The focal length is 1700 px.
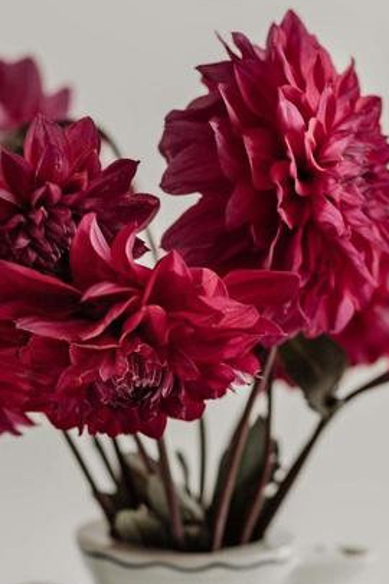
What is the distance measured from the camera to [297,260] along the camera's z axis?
66cm

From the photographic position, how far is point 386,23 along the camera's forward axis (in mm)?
1203

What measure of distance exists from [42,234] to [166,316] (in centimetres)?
6

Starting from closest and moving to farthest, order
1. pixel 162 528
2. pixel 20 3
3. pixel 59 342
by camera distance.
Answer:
pixel 59 342, pixel 162 528, pixel 20 3

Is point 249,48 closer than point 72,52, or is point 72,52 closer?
point 249,48

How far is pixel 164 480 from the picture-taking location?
80cm

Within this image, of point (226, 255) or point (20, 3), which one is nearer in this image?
point (226, 255)

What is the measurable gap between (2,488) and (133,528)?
0.83ft

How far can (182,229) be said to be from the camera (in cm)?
68

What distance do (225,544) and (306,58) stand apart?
0.27 m

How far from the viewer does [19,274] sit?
624 millimetres

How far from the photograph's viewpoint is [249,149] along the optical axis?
658 millimetres

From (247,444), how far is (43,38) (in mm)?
335

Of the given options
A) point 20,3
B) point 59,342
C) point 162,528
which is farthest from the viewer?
point 20,3

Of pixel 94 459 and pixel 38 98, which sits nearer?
pixel 38 98

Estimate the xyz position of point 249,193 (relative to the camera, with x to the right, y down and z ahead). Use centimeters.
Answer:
(2, -4, 66)

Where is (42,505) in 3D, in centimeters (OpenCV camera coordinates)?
(-10, 14, 109)

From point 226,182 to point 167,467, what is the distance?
0.17m

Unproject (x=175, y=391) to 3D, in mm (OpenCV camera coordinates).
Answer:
(-7, 37, 632)

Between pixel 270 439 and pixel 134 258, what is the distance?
20cm

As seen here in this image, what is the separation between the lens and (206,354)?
2.05 ft

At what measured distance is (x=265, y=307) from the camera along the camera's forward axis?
2.16 ft

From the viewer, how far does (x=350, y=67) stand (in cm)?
69
